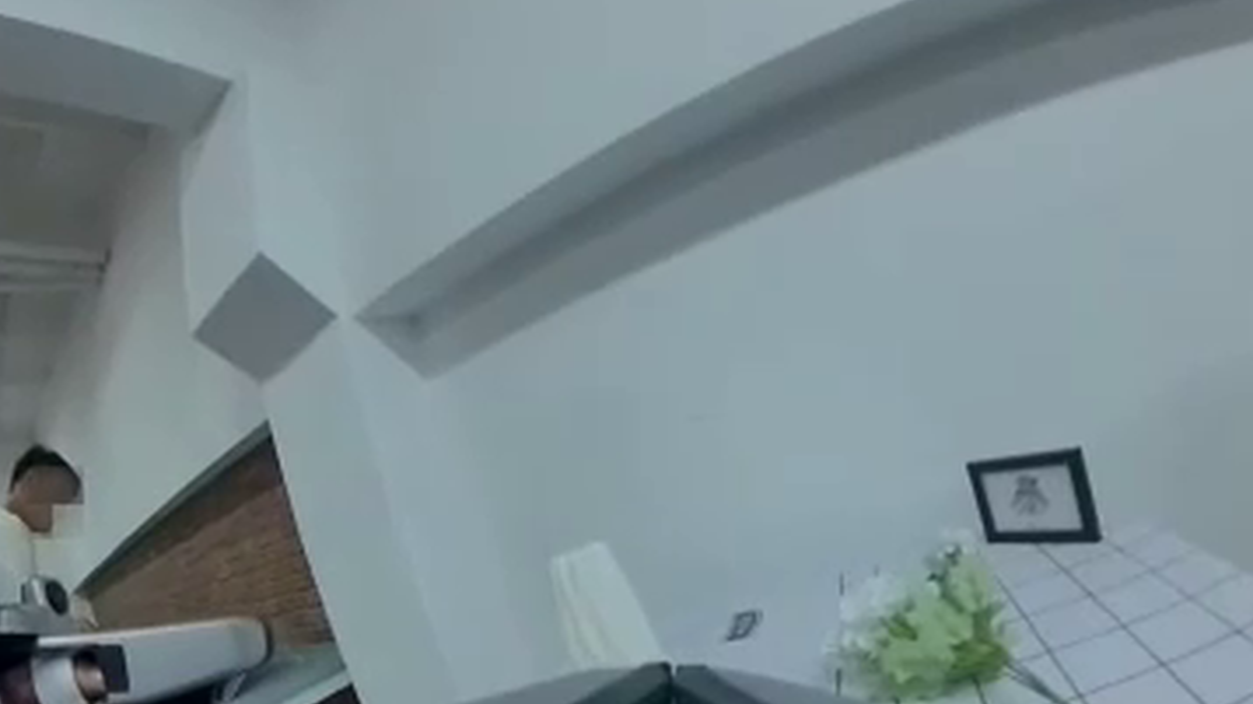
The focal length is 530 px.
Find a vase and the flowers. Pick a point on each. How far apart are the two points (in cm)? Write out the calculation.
Vase: pixel (600, 600), depth: about 37.0 cm
Flowers: pixel (922, 639), depth: about 36.5 cm
Gap across the image: about 24.6 cm
Depth gap = 37.0 - 36.5 = 0.5 cm
Total distance = sqrt(gap across the image^2 + depth gap^2) = sqrt(24.6^2 + 0.5^2) = 24.6 cm
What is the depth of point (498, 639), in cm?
103.5
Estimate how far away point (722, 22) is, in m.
0.67
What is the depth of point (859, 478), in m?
0.81
